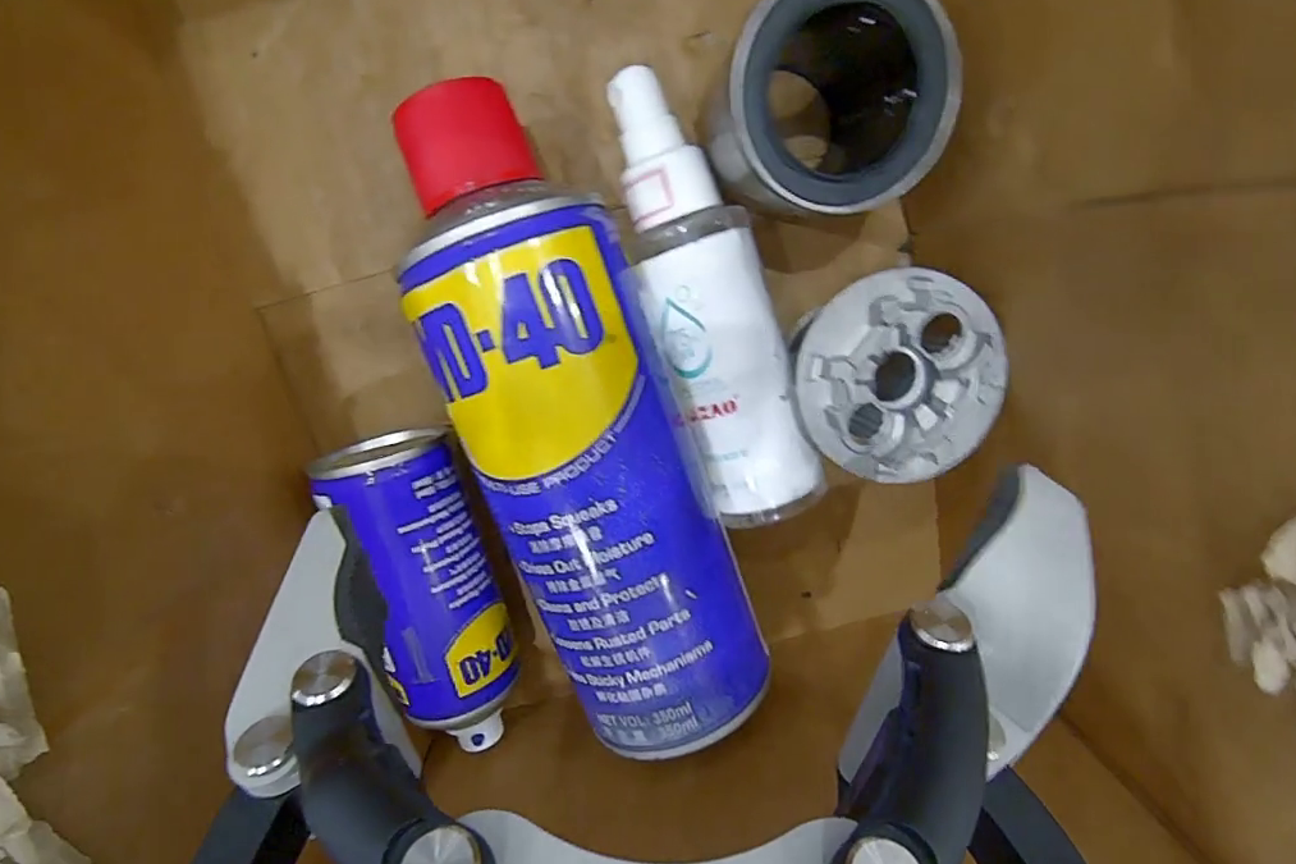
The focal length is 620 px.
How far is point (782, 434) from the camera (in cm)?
18.5
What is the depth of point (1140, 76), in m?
0.105
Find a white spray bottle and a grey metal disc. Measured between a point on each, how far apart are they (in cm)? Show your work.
White spray bottle: pixel (710, 338), depth: about 17.7 cm
Grey metal disc: pixel (900, 373), depth: about 16.6 cm
Difference in the image plane: about 5.3 cm
Depth difference = 17.7 - 16.6 = 1.1 cm
Total distance = sqrt(difference in the image plane^2 + depth difference^2) = sqrt(5.3^2 + 1.1^2) = 5.4 cm
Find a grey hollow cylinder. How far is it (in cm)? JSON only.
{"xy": [845, 101], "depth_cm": 17.7}
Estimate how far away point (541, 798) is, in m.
0.198
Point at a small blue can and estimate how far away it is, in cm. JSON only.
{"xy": [425, 581], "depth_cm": 18.7}
